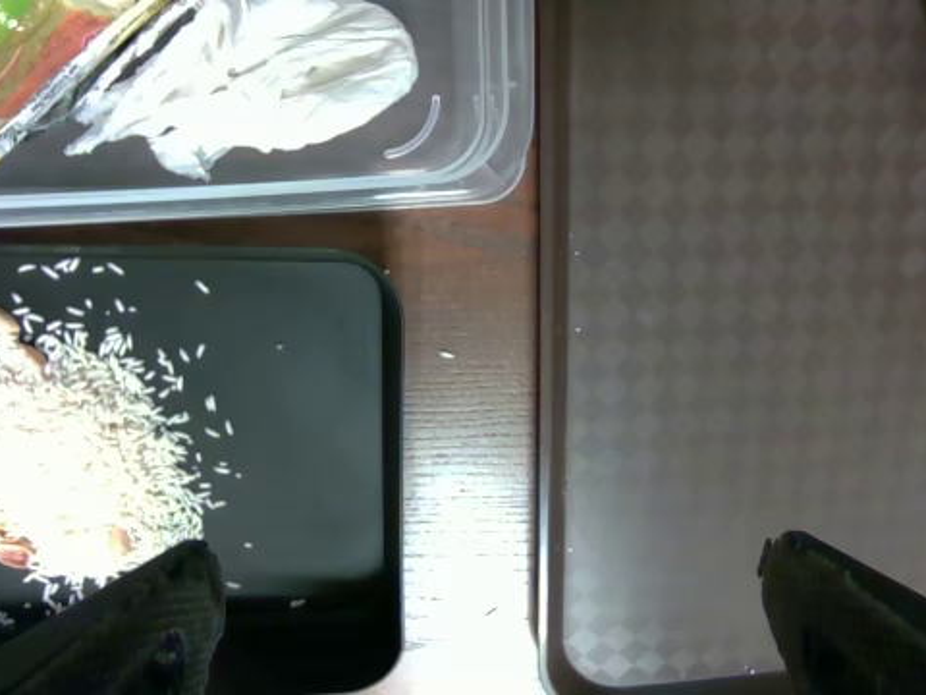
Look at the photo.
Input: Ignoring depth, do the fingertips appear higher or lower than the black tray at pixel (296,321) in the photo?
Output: lower
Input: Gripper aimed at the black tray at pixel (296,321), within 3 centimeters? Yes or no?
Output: no
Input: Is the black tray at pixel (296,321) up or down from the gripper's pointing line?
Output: down
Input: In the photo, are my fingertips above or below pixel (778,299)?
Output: below
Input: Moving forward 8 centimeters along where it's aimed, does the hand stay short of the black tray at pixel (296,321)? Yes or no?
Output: yes
